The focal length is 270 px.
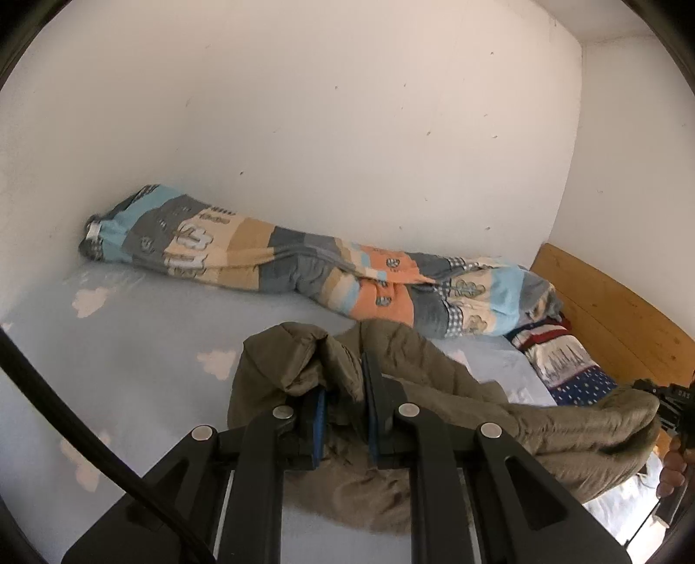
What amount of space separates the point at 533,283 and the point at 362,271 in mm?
631

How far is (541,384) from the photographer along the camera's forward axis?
65.9 cm

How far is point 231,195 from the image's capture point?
3.390 ft

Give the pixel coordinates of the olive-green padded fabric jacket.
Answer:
[565,434]

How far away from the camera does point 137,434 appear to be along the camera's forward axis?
24.7 centimetres

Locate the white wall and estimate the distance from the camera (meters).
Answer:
(347, 130), 0.959 meters

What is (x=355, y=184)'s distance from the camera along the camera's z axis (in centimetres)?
106.1

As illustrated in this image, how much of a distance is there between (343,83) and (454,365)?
109.4 cm

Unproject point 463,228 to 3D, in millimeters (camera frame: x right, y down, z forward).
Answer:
(562, -294, 1169)

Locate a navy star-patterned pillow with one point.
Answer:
(574,368)

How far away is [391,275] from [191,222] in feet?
2.10

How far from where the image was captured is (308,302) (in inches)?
29.21

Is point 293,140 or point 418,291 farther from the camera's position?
point 293,140

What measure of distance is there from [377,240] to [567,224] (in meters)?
1.09

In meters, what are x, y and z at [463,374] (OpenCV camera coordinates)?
(0.220, 0.156, 0.446)

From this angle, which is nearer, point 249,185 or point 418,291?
point 418,291

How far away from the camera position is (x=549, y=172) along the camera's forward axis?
1.05 metres

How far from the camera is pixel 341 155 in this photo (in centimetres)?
100.5

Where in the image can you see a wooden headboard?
(617, 312)

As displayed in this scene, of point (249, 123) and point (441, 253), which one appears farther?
point (441, 253)

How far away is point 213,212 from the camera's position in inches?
32.65
